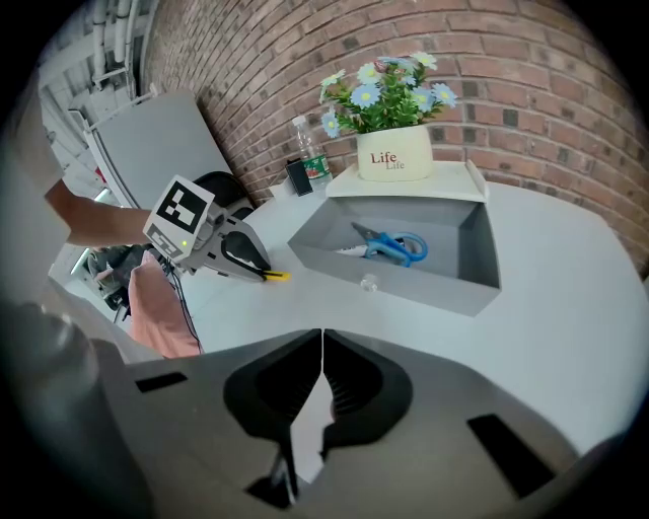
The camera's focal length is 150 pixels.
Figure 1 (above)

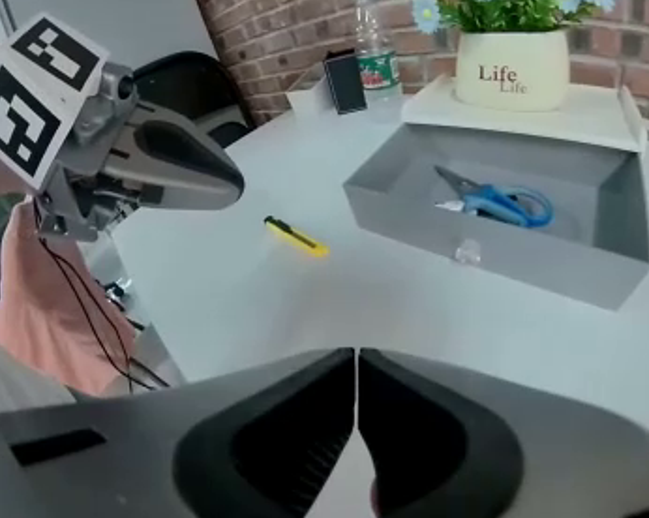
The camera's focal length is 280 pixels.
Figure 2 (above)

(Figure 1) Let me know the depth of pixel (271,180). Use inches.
approximately 29.0 inches
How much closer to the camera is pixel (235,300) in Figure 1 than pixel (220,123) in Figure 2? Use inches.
20.9 inches
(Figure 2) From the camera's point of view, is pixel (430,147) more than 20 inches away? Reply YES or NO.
NO
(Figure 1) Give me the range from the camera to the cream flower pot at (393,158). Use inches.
approximately 8.0 inches
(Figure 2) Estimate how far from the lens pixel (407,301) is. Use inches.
approximately 9.2 inches
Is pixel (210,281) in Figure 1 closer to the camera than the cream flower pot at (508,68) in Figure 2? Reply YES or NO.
NO
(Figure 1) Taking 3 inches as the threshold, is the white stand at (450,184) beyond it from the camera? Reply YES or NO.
YES
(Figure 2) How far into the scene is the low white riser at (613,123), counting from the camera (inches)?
approximately 6.7 inches
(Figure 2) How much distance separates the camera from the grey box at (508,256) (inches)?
approximately 7.4 inches
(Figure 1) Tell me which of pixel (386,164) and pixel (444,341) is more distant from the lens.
pixel (386,164)
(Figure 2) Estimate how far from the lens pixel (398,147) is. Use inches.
approximately 11.2 inches
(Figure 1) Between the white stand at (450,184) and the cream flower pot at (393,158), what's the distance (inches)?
approximately 3.9 inches
